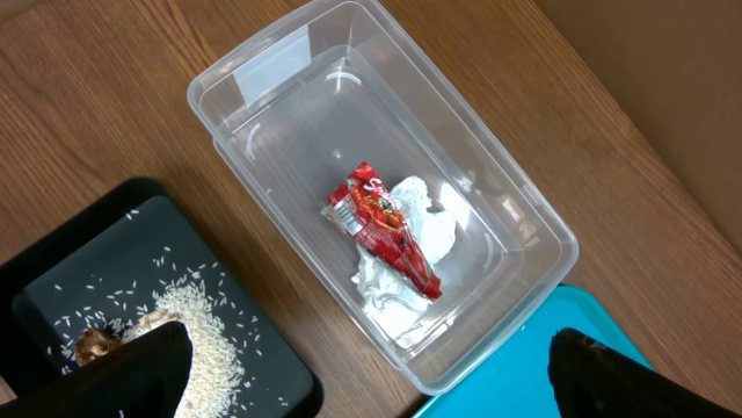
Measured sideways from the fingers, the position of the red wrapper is 0.7 cm left.
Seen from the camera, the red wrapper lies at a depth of 33.7 cm.
